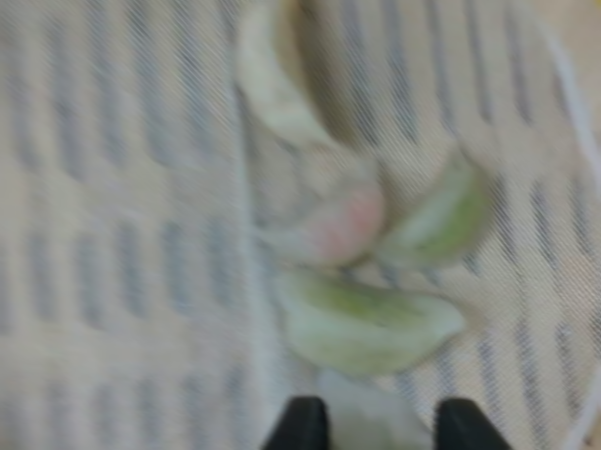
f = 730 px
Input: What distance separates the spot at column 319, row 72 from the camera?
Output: approximately 25.1 cm
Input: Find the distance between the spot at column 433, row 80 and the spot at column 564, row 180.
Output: approximately 5.7 cm
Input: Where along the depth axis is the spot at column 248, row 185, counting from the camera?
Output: approximately 24.4 cm
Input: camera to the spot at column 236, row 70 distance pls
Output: approximately 24.9 cm
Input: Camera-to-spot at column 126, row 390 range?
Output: approximately 23.4 cm
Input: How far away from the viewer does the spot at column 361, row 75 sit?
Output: approximately 25.2 cm
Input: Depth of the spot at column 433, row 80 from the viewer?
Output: approximately 25.2 cm
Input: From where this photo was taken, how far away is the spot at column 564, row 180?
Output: approximately 25.2 cm
